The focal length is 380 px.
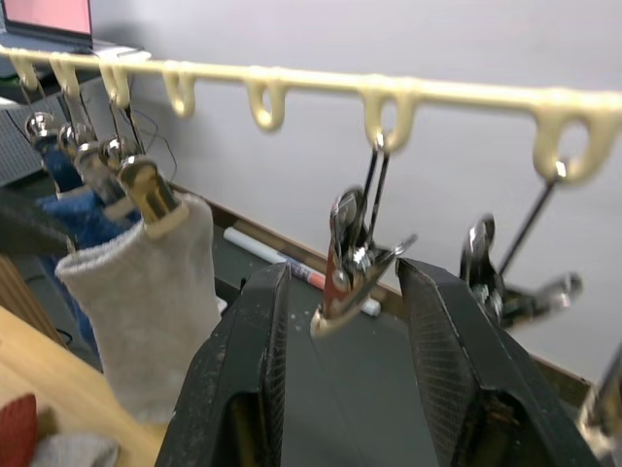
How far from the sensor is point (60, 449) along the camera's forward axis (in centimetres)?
26.0

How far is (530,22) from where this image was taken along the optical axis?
25.52 inches

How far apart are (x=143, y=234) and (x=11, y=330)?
0.258 meters

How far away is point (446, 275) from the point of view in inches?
3.28

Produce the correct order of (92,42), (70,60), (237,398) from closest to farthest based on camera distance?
(237,398) < (70,60) < (92,42)

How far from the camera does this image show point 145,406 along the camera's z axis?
24.3 cm

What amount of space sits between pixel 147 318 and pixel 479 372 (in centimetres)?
19.5

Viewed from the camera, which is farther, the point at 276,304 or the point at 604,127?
the point at 604,127

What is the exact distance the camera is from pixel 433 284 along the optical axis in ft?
0.262

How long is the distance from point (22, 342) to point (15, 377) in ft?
0.111

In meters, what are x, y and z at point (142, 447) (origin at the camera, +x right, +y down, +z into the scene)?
(-0.120, 0.154, 0.268)

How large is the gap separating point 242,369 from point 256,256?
1242 millimetres

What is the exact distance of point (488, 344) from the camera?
0.066m

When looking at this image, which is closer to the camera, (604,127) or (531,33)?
(604,127)

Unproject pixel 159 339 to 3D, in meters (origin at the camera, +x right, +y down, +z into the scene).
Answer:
(-0.089, 0.063, 0.223)

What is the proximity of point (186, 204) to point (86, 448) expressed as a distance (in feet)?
0.656

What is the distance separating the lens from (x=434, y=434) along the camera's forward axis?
0.249 feet

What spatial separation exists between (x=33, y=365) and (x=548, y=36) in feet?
2.796

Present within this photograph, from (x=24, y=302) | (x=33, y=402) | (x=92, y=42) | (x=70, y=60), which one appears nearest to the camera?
(x=70, y=60)

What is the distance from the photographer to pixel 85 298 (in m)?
0.184

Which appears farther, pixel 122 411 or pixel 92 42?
pixel 92 42

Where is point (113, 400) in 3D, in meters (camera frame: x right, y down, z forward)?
(-0.155, 0.132, 0.294)

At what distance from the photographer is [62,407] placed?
11.39 inches
